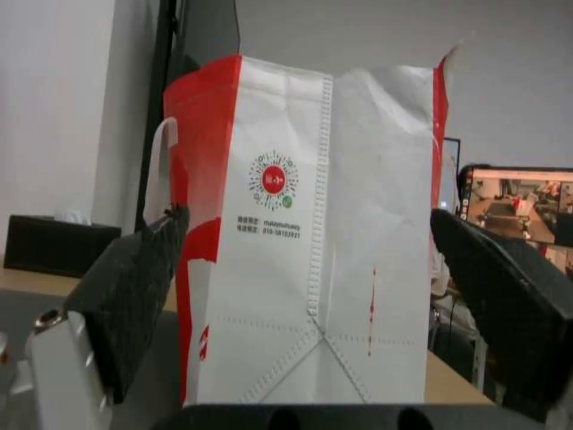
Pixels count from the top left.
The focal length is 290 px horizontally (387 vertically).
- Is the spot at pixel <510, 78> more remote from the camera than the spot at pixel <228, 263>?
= yes
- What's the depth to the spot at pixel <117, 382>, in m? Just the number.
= 0.075
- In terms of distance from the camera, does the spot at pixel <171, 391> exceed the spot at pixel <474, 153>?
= no
